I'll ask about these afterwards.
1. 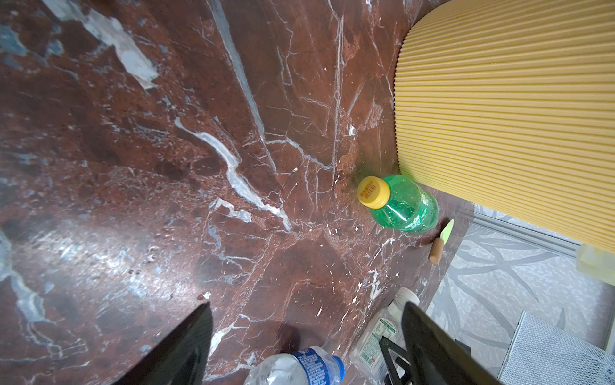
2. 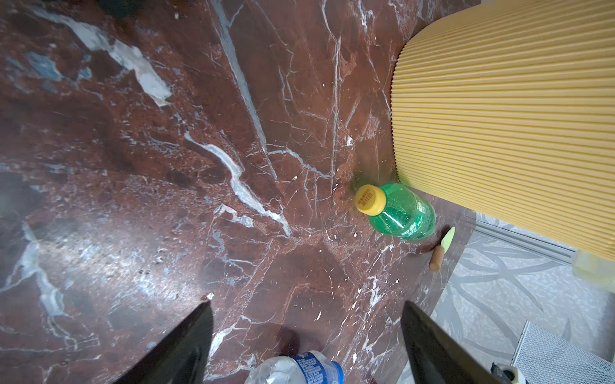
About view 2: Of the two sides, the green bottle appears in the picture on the right.
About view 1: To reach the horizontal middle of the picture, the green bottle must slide left.
